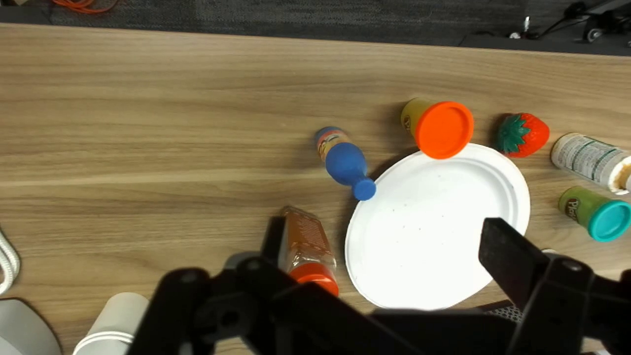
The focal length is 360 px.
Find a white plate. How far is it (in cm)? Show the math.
Location: (417, 270)
Edges: (379, 306), (490, 148)
Size in the image = sqrt((490 - 379)^2 + (306 - 148)^2) = 193 px
Real size ≈ 22.1 cm
Depth = focal length * real size / size in the image = 360 * 22.1 / 193 = 41.2 cm
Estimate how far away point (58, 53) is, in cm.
28.1
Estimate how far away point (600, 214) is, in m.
0.394
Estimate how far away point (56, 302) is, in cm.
36.9
